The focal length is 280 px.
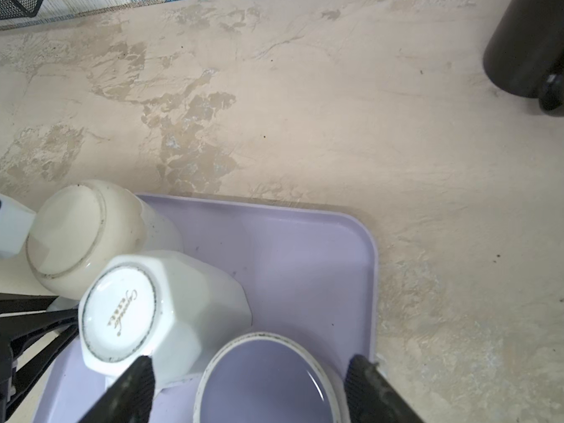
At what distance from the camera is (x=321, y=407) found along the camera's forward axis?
0.133m

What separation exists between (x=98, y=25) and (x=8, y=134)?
8.61 inches

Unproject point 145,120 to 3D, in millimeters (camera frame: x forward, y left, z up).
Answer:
(343, 175, 109)

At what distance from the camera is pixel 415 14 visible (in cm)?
32.7

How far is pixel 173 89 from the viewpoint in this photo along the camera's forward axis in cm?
35.3

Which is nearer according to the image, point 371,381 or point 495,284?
point 371,381

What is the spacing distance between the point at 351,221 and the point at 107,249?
187 mm

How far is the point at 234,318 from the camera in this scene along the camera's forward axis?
0.194 meters

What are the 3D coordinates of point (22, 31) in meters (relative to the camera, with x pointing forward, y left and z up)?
(0.488, 0.498, 0.324)

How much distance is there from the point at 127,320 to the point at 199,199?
151 mm

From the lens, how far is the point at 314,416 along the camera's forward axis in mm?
133

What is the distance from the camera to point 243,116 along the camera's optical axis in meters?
0.318

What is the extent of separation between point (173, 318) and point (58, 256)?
0.362ft

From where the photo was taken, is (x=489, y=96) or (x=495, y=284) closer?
(x=495, y=284)

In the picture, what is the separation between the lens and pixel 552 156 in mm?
251

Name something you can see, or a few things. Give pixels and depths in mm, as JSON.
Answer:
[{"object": "cream mug", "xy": [79, 236], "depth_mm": 180}, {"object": "lilac tray", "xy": [309, 262], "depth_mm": 244}, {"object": "base-up lilac mug", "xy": [266, 405], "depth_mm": 138}, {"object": "white faceted mug", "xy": [158, 310], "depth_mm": 135}]

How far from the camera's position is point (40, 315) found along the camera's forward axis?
0.596ft

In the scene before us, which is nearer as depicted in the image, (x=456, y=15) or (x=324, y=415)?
(x=324, y=415)
